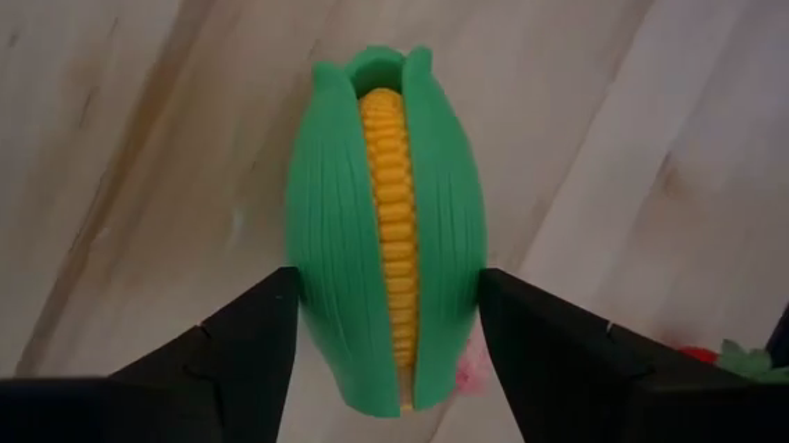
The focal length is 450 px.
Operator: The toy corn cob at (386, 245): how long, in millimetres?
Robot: Approximately 89 mm
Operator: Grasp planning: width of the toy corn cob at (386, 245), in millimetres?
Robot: Approximately 45 mm
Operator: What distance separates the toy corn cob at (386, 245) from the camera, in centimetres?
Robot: Approximately 9.7 cm
